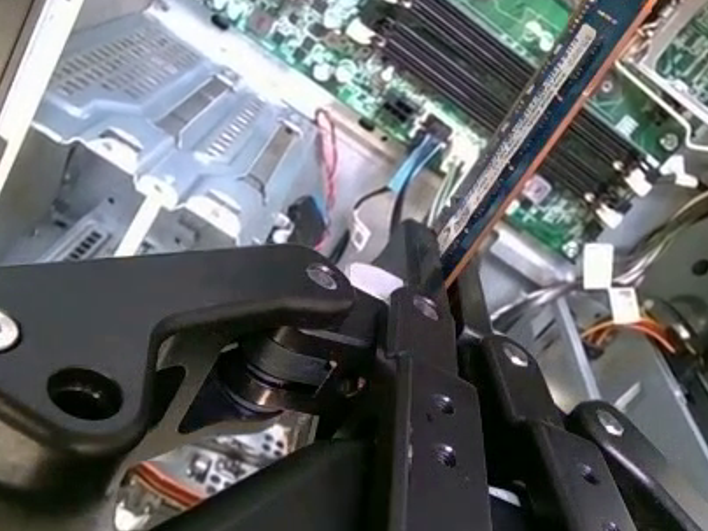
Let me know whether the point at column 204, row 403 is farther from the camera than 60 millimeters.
Yes.
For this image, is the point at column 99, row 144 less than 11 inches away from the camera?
Yes.
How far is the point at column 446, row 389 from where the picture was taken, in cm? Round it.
Approx. 9 centimeters.
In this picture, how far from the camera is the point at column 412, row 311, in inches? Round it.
Approx. 5 inches.
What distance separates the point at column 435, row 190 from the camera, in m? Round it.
Approx. 0.37 meters.
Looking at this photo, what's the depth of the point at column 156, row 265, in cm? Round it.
Approx. 9 centimeters.
